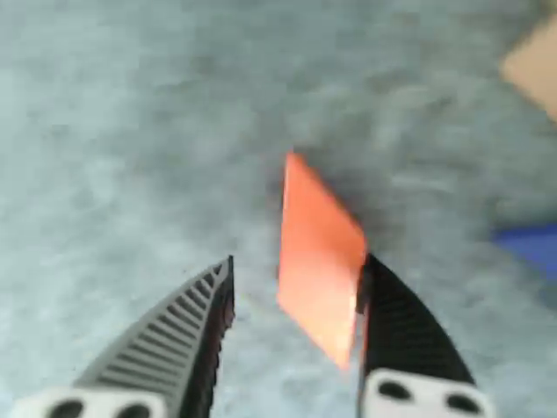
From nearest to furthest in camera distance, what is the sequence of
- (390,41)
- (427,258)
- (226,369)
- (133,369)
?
(133,369) < (390,41) < (427,258) < (226,369)

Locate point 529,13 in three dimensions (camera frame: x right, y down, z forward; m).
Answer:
(0.064, -0.050, 0.101)

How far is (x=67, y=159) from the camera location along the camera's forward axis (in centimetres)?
12.6

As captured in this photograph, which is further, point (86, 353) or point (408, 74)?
point (86, 353)

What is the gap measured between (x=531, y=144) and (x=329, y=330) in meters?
0.080

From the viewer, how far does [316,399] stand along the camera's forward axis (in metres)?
0.152

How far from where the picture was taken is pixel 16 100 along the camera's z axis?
0.120 metres

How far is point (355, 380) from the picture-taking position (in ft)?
0.484

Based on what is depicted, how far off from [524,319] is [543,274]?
0.056ft

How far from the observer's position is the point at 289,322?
14.1 centimetres

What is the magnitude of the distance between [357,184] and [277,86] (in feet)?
0.123

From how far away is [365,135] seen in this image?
0.115 meters

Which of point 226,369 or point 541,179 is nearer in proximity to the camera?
point 541,179

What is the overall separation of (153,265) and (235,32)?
0.261ft

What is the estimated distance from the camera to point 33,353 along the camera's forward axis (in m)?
0.154

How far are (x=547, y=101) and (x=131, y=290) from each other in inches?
5.46

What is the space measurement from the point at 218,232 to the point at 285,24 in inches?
2.58

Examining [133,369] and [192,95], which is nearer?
[133,369]

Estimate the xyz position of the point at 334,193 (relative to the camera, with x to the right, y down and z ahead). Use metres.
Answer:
(0.017, -0.005, 0.122)

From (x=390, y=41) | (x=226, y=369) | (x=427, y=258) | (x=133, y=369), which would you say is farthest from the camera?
(x=226, y=369)

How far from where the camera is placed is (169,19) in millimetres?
109

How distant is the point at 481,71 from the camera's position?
0.107m

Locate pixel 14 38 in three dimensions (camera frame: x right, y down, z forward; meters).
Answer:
(-0.076, -0.049, 0.114)
